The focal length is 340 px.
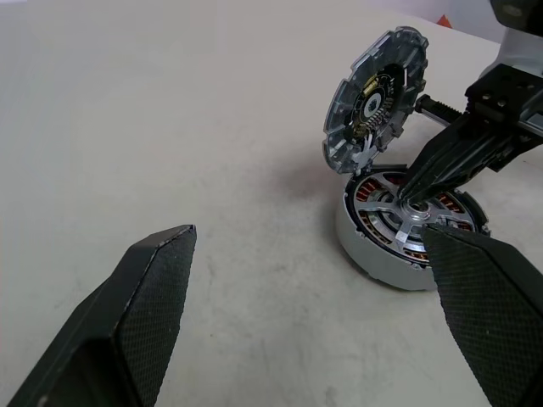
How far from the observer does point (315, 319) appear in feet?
0.583

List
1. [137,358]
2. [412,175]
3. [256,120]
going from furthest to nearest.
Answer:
1. [256,120]
2. [412,175]
3. [137,358]

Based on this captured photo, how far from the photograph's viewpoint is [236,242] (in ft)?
0.680

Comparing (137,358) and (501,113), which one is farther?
(501,113)

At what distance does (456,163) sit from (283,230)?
0.108 m

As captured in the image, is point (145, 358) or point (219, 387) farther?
point (219, 387)

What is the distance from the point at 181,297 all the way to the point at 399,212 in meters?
0.150

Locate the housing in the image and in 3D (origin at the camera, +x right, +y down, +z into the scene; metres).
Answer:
(406, 231), at (0.079, 0.015, 0.192)

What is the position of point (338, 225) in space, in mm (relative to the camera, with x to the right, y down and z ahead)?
(43, 13, 211)

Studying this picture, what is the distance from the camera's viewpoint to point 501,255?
2.78 inches

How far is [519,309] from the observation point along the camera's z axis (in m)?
0.063

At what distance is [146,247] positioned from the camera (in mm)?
77

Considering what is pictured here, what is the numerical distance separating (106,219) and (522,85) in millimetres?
251

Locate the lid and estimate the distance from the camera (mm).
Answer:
(377, 100), 189 mm

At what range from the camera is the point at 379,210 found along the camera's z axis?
7.97 inches

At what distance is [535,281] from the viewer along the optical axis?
6.4cm

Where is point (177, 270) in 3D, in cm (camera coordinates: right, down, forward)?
(-2.4, 1.7, 8.7)

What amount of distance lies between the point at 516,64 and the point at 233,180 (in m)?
0.185

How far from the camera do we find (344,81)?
16.2 cm
